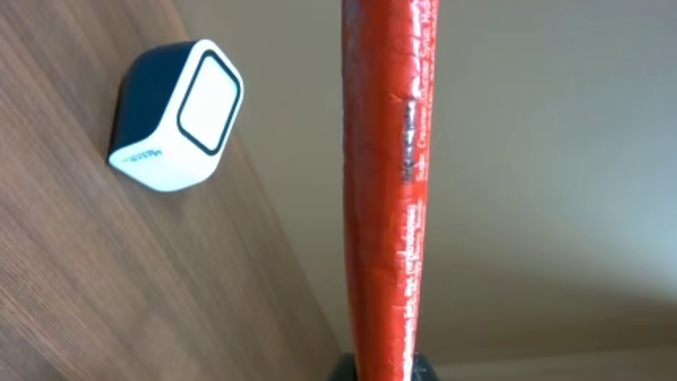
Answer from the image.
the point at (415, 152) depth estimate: 64mm
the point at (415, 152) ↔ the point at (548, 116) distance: 635mm
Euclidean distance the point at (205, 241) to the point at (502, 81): 399mm
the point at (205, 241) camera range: 587mm
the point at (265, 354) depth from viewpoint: 683mm
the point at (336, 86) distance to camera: 646mm
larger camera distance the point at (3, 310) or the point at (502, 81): the point at (502, 81)
